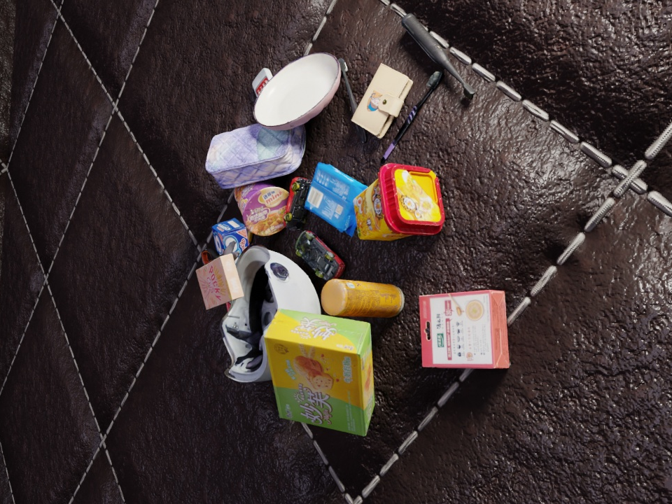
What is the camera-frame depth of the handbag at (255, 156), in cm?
129.0
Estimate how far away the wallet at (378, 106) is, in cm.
114.0
